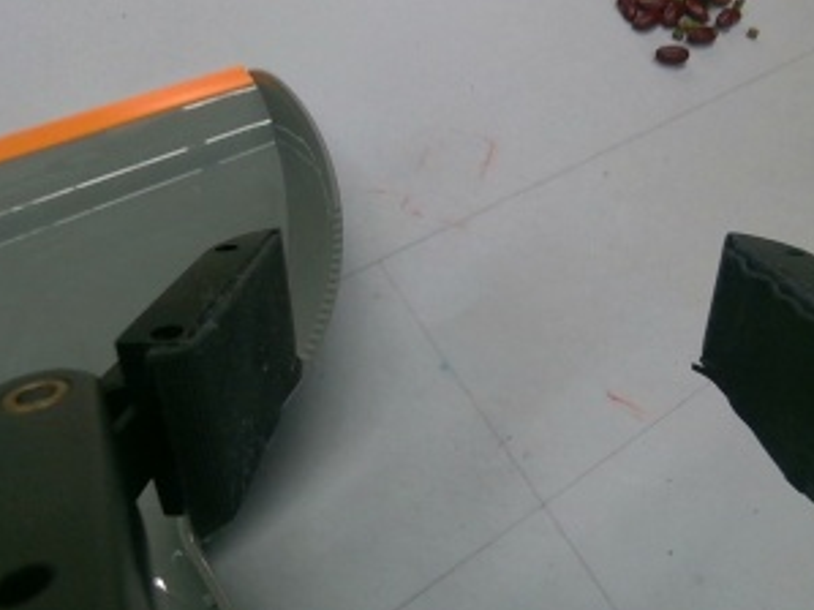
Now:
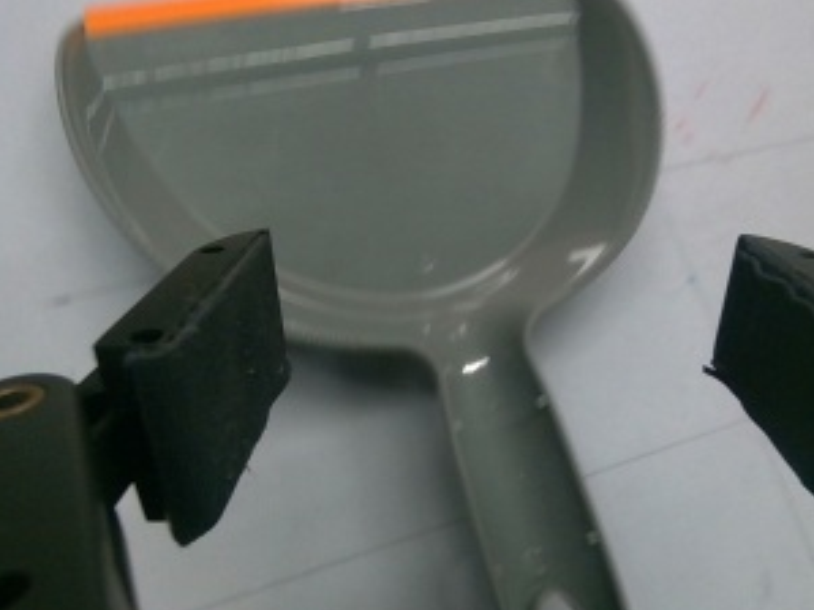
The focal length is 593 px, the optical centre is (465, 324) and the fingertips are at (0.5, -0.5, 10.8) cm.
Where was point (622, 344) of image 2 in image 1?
[374, 465]
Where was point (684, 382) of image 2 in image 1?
[457, 489]
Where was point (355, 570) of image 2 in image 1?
out of view
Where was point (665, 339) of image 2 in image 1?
[425, 444]
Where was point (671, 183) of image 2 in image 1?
[404, 265]
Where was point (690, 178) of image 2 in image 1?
[425, 254]
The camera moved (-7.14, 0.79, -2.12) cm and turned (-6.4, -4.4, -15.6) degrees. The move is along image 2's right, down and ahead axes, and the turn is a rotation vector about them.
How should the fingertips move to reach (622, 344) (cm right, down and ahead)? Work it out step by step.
Same point in image 1: (374, 465)
Lens distortion: small
With the camera's turn undone = (374, 465) rotated by (6.4, 4.4, 15.6) degrees = (396, 374)
Shift in x = 396 - 622 = -226 px
Pixels from centre = 396 - 465 = -69 px
Depth = (focal length · move right - pixels from centre · move ahead) / shift = (593 · (-7.14) - (-69) · (-2.12)) / (-226) = (-4234.02 - 146.28) / (-226) = -4380.3 / (-226) = 19.4 cm
Right of the camera = (x - centre x) · depth / focal length = (622 - 465) · 19.4 / 593 = 5.1 cm
Down from the camera = (y - centre y) · depth / focal length = (344 - 324) · 19.4 / 593 = 0.7 cm
From the fingertips = (right, down, depth) - fingertips = (5.1, 0.7, 19.4) - (0.5, -0.5, 10.8) = (4.6, 1.2, 8.6) cm
Would closing now pinch that exact spot? no
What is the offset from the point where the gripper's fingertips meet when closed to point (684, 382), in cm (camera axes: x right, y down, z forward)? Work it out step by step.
Same point in image 1: (457, 489)
Lens distortion: small
With the camera's turn undone = (457, 489) rotated by (6.4, 4.4, 15.6) degrees = (468, 418)
Shift in x = 468 - 684 = -216 px
Pixels from centre = 468 - 465 = 3 px
Depth = (focal length · move right - pixels from centre · move ahead) / shift = (593 · (-7.14) - 3 · (-2.12)) / (-216) = (-4234.02 - (-6.36)) / (-216) = -4227.66 / (-216) = 19.6 cm
Right of the camera = (x - centre x) · depth / focal length = (684 - 465) · 19.6 / 593 = 7.2 cm
Down from the camera = (y - centre y) · depth / focal length = (382 - 324) · 19.6 / 593 = 1.9 cm
From the fingertips = (right, down, depth) - fingertips = (7.2, 1.9, 19.6) - (0.5, -0.5, 10.8) = (6.7, 2.4, 8.8) cm
Would closing now pinch that exact spot? no
